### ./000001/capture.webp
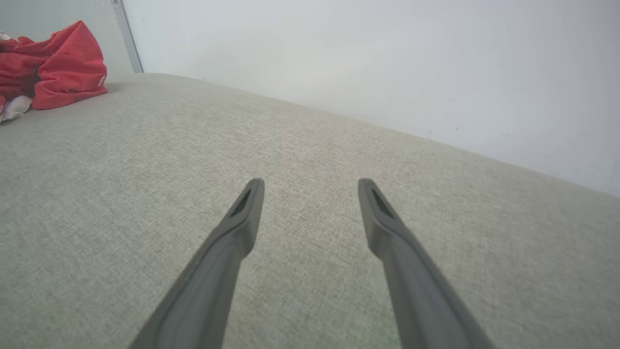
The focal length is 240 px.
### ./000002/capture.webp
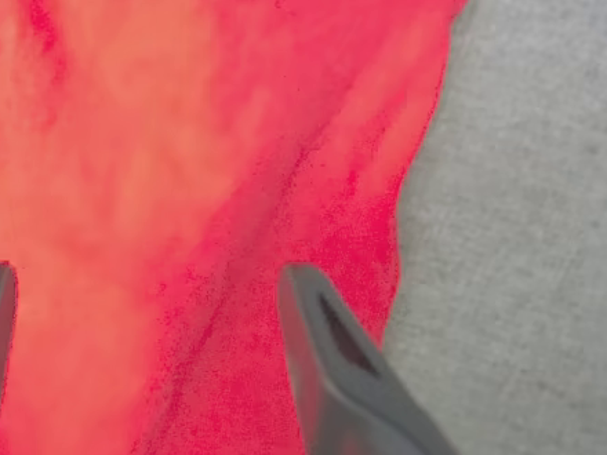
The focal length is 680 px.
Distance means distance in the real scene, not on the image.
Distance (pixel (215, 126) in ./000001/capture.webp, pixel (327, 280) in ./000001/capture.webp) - 8.4 inches
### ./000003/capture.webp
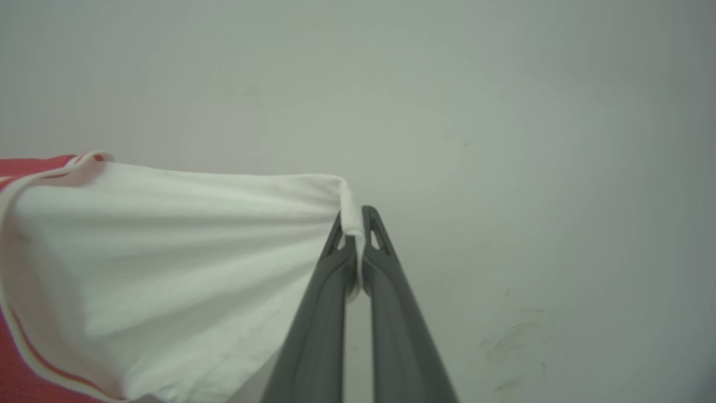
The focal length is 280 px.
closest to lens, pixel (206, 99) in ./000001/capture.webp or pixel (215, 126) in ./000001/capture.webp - pixel (215, 126) in ./000001/capture.webp
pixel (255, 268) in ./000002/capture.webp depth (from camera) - 8.0 inches
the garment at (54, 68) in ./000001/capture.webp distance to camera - 12.1 inches
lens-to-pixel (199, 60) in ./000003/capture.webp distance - 9.0 inches
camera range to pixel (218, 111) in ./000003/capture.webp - 9.5 inches
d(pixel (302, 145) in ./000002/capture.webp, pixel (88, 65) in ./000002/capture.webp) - 2.6 inches
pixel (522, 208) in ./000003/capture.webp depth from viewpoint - 12.1 inches
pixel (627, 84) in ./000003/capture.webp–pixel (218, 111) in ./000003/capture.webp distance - 18.9 inches
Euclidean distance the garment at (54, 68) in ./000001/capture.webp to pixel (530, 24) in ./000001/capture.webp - 26.1 inches
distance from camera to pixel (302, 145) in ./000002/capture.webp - 7.8 inches
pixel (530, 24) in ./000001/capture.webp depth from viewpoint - 12.1 inches
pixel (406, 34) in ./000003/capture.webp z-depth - 12.6 inches
